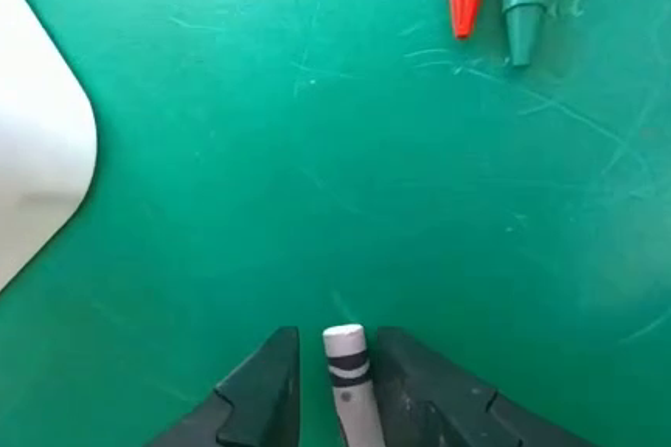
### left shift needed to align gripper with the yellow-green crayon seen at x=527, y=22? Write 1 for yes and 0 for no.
0

